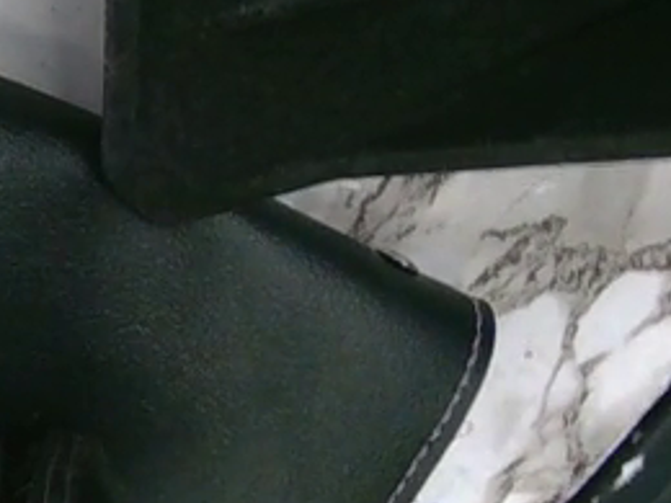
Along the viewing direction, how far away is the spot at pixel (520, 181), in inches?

approximately 6.9 inches

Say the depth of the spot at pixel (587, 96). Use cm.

approximately 10.1 centimeters

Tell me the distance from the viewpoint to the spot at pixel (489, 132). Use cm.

approximately 10.7 centimeters

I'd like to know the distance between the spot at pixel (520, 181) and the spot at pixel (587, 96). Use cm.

approximately 7.5 centimeters

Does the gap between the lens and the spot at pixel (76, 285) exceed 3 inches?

yep

